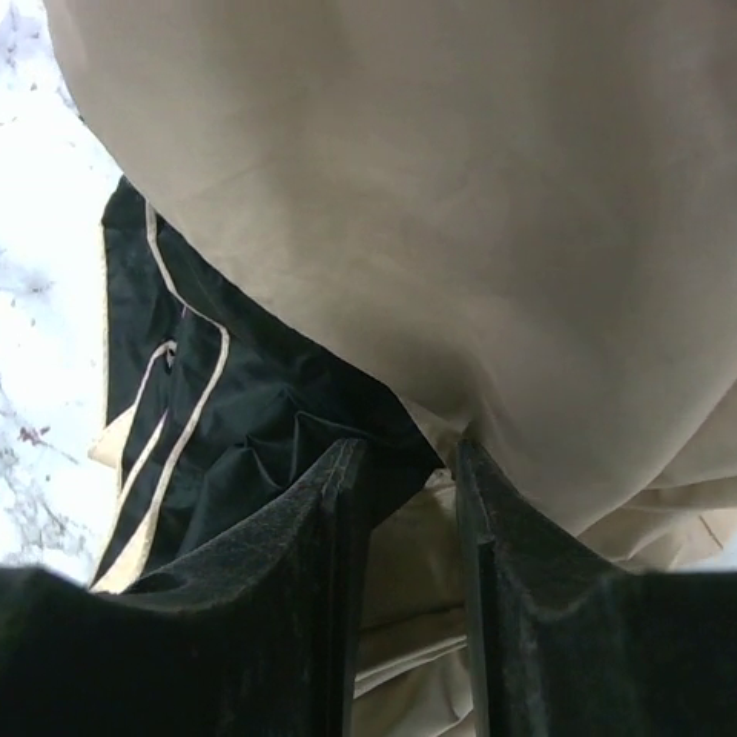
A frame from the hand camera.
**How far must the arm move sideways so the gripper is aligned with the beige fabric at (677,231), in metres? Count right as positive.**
0.050

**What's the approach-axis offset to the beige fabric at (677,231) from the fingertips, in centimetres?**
1.8

